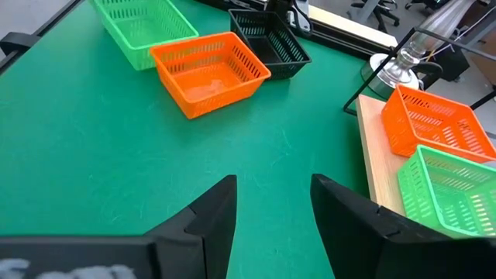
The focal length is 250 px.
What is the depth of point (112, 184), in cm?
29.2
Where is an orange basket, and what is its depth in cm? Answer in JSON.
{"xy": [428, 120], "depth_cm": 43.7}
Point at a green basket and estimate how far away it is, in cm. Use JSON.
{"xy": [446, 183], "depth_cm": 36.7}
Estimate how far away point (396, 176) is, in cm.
35.8
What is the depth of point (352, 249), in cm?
7.2
